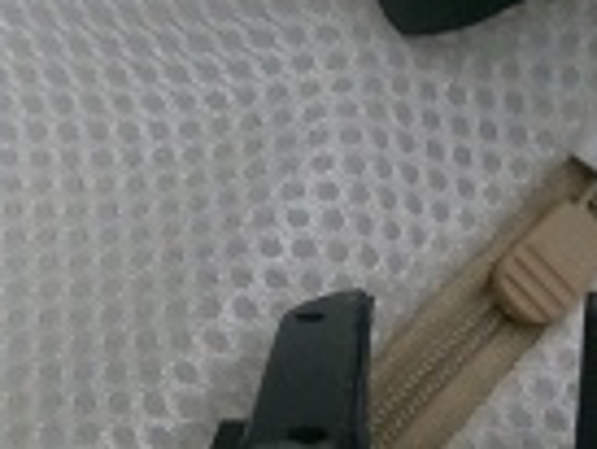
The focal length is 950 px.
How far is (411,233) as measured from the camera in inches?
5.32

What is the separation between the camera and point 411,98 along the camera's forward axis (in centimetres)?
13.9

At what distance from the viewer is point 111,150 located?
0.145 m

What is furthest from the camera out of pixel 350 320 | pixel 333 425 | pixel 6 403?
pixel 6 403

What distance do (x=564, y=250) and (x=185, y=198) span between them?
2.18 inches

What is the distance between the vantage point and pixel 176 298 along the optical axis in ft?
0.440

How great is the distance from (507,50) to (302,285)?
0.046 meters

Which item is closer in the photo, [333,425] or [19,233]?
[333,425]

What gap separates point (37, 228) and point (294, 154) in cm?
3.9

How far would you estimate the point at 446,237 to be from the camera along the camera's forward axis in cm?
13.6

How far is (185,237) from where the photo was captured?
0.138 m

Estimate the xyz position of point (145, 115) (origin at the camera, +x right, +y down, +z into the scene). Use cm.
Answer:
(-2.2, -1.6, 14.6)

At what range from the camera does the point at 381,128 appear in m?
0.138

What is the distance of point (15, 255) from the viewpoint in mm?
141

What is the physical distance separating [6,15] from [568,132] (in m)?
0.086

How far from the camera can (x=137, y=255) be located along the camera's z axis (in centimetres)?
13.8

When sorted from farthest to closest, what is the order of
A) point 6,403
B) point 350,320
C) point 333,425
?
point 6,403
point 350,320
point 333,425

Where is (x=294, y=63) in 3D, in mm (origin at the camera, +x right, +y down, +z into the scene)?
(0, -23, 142)

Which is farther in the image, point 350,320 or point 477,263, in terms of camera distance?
point 477,263

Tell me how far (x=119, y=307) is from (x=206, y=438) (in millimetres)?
25

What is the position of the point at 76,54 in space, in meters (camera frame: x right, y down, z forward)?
(-0.033, -0.025, 0.148)

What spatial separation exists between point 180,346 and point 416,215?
3.8 centimetres
